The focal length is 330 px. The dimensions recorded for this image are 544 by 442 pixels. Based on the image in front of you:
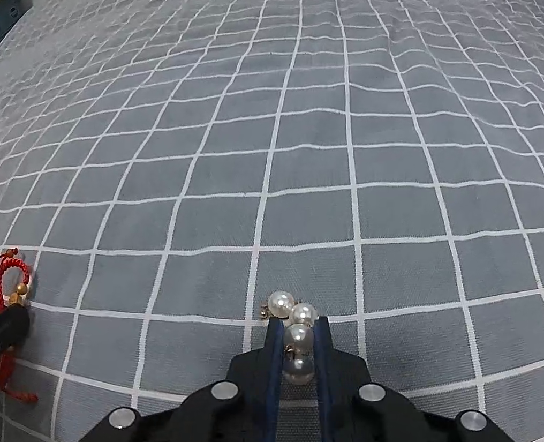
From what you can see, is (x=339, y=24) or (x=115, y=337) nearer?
(x=115, y=337)

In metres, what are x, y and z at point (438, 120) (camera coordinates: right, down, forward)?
(0.120, -0.076, 0.212)

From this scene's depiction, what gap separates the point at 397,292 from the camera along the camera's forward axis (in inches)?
5.41

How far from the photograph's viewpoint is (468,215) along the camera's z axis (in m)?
0.157

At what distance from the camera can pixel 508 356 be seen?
0.109 metres

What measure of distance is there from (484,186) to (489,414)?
0.430 feet

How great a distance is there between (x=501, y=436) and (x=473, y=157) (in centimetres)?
18.5

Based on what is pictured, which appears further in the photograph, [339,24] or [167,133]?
[339,24]

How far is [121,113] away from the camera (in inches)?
10.45

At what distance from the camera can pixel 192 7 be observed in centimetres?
42.8

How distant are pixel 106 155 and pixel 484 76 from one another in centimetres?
34.8

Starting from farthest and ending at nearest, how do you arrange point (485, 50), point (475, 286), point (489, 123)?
point (485, 50)
point (489, 123)
point (475, 286)

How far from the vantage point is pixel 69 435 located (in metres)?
0.111

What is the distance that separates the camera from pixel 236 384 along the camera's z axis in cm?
7.4

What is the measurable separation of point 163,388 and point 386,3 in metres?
0.501

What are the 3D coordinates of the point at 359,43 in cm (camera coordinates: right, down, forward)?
(8.4, -18.4, 29.6)

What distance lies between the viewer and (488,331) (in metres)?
0.118

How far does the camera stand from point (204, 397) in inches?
2.74

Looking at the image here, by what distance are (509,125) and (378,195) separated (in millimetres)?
152

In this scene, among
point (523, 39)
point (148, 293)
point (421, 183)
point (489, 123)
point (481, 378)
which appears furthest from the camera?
point (523, 39)

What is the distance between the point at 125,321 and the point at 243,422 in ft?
0.341

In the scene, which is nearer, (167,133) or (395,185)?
(395,185)

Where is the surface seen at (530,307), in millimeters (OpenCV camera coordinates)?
(125, 40, 120)
